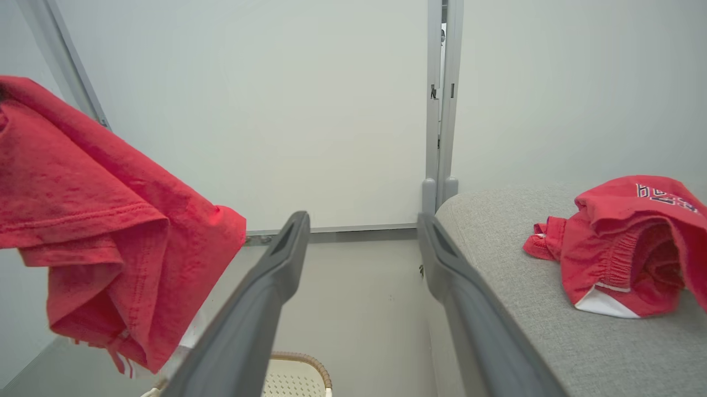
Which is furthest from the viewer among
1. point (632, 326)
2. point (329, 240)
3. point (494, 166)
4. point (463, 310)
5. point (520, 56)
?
point (329, 240)

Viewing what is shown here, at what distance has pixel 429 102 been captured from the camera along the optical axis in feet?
2.366

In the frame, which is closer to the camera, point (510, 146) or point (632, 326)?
point (632, 326)

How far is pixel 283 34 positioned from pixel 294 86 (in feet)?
0.412

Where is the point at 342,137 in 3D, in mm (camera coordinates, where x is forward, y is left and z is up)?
(779, 29, 175)

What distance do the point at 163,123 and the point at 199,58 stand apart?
238 mm

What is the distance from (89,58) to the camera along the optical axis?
71.7cm

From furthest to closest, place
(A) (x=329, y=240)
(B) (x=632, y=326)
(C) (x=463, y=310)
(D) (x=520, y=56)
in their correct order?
1. (A) (x=329, y=240)
2. (D) (x=520, y=56)
3. (B) (x=632, y=326)
4. (C) (x=463, y=310)

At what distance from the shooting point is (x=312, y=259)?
0.897 m

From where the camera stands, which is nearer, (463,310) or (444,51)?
(463,310)

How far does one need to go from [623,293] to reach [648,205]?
83 millimetres

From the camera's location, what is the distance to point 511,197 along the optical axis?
442mm

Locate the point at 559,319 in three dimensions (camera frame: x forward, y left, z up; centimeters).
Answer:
(24.5, -19.2, -11.4)

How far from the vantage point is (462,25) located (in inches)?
25.05

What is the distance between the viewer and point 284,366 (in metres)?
0.462

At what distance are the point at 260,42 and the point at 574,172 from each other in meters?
0.937

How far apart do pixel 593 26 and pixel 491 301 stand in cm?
87.3

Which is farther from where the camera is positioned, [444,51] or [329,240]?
[329,240]

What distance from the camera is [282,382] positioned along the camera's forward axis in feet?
1.544

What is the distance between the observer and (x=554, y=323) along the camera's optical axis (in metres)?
0.244

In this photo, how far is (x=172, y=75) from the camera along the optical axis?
2.391ft

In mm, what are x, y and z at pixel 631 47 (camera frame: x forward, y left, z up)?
(612, -676, 367)

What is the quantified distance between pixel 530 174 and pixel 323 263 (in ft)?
2.253
